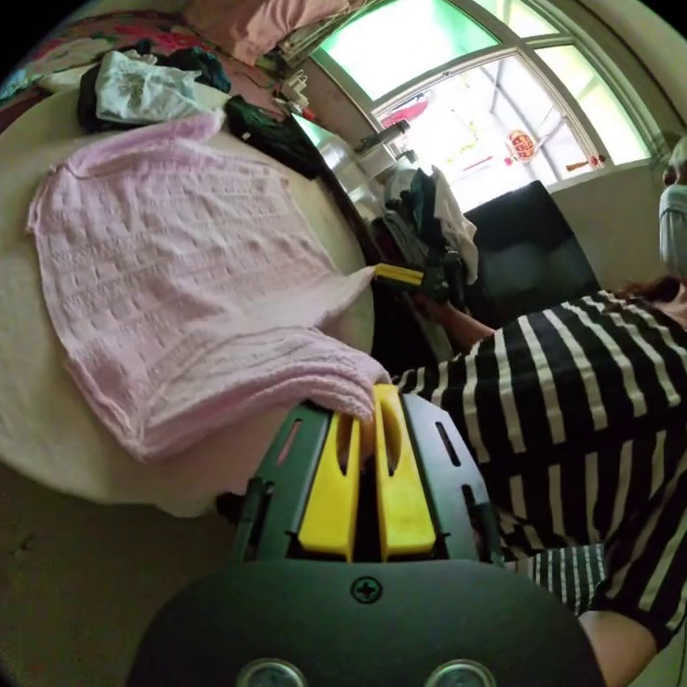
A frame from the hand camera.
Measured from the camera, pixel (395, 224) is 74.5cm away.
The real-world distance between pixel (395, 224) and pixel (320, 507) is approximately 80.9cm.
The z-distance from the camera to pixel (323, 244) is 63.5cm.
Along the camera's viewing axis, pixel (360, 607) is 3.4cm out.
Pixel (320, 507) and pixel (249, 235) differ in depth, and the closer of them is pixel (320, 507).
